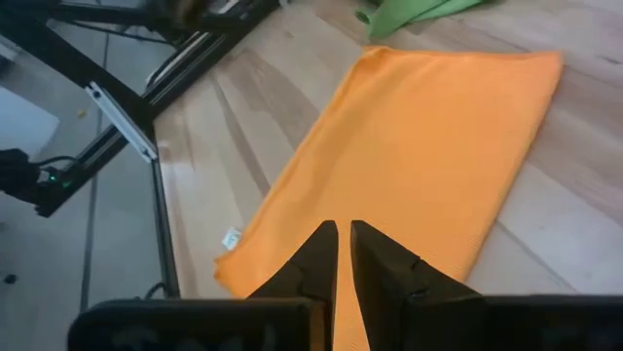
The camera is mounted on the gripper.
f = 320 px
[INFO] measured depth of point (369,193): 274 mm
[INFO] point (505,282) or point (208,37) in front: point (505,282)
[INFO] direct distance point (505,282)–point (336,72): 278 mm
